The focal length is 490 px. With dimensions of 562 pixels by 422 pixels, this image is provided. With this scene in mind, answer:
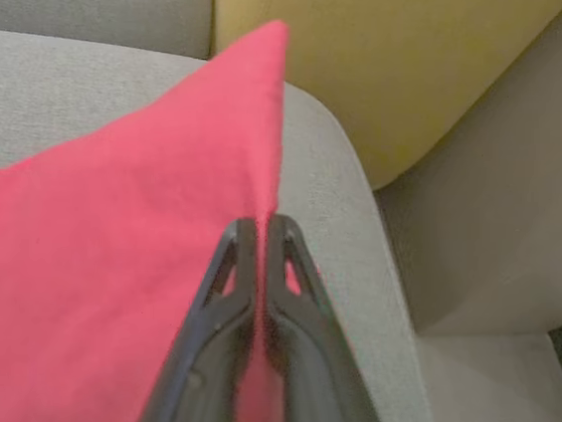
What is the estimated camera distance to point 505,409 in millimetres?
740

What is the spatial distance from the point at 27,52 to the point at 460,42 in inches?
14.72

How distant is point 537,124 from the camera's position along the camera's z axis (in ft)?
1.658

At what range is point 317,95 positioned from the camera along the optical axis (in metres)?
0.496

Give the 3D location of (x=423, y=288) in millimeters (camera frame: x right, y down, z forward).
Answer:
(192, 104, 682)

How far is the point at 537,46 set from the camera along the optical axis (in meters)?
0.501

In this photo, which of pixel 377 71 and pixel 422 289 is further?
pixel 422 289

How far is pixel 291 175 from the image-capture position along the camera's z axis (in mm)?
351

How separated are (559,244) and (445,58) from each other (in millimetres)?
212

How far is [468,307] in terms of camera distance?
63.0 cm

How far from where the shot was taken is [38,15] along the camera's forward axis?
41.9 cm

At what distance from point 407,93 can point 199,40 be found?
22.4cm

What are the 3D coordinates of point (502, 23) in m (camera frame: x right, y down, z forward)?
(0.201, -0.171, 0.447)

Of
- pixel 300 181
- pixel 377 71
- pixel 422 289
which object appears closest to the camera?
pixel 300 181

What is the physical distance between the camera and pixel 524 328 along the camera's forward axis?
79.0 cm

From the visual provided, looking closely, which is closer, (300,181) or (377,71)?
(300,181)

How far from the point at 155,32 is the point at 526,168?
404 millimetres

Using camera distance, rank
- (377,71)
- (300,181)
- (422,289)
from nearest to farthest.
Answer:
(300,181)
(377,71)
(422,289)

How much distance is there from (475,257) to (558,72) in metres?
0.223

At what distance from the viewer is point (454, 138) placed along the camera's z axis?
61.6 centimetres

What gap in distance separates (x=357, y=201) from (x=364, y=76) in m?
0.172

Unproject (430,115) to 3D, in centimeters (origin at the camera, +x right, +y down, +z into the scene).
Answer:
(16.5, -10.6, 55.0)
